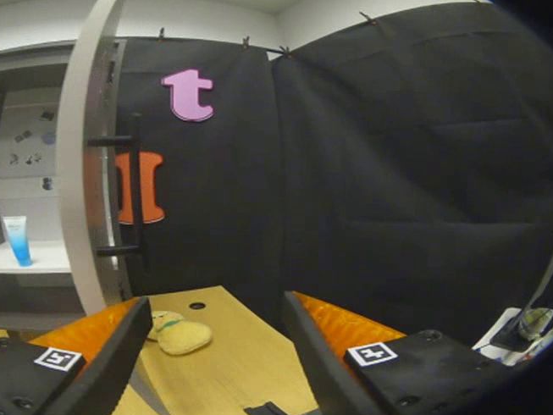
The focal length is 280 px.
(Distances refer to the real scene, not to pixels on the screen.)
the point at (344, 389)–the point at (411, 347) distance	3.1cm
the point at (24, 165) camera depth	55.1cm
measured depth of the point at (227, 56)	106.8cm
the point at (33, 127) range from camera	55.5cm
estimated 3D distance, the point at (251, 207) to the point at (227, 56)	78.8cm
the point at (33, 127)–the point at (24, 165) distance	13.9cm
